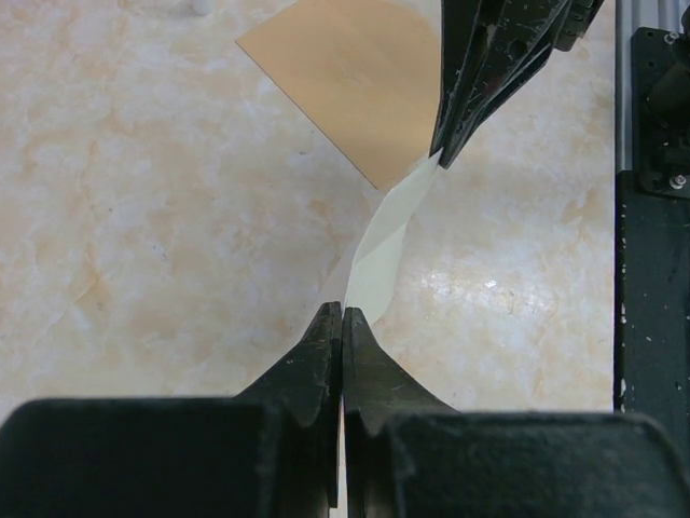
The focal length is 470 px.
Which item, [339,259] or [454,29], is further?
[339,259]

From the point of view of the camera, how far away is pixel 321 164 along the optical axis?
44.0cm

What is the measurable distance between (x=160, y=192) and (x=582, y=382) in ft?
1.327

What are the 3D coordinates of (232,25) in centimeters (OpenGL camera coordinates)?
(-11.8, 24.4, -48.4)

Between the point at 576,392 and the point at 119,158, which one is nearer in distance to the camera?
the point at 576,392

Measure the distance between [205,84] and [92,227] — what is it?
0.576 ft

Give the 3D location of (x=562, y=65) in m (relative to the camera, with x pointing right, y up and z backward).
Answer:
(0.231, 0.206, -0.494)

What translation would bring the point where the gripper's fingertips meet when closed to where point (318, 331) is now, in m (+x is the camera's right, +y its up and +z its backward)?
(-0.005, 0.001, 0.034)

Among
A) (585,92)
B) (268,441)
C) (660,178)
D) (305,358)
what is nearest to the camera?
(268,441)

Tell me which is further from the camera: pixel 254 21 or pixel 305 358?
pixel 254 21

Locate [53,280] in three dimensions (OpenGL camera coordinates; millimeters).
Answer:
(-248, -18, -391)

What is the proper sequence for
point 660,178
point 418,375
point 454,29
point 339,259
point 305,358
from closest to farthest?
1. point 305,358
2. point 454,29
3. point 418,375
4. point 339,259
5. point 660,178

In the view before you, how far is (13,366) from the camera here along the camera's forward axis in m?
0.368

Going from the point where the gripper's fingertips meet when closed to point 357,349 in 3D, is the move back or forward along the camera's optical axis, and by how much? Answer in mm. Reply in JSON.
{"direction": "back", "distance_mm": 45}

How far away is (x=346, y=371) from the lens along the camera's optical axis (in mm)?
92

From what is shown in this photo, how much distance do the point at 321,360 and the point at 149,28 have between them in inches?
19.71

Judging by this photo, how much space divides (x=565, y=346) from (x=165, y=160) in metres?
0.396

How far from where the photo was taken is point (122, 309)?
0.387 metres

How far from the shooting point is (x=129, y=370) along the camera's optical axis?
0.372 metres

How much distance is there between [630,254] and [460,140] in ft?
0.925

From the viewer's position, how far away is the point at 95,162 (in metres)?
0.426

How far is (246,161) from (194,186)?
5.3cm

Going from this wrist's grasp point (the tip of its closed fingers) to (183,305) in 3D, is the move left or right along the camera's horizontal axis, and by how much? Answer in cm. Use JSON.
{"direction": "left", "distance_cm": 13.5}

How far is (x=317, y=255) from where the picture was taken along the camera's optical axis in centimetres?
41.2

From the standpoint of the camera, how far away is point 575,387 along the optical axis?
39.1cm

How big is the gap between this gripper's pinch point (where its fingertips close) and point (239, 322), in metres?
0.258

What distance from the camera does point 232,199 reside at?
0.423 metres
